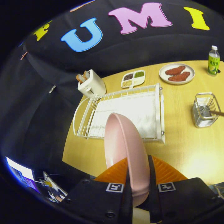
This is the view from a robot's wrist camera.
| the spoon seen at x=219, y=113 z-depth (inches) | 6 |
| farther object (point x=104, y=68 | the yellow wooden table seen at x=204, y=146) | point x=104, y=68 |
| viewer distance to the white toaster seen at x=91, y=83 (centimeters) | 56 |
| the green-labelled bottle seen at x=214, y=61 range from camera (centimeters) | 23 |
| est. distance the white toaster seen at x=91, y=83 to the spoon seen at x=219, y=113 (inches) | 24 |
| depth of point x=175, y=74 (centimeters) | 43 |
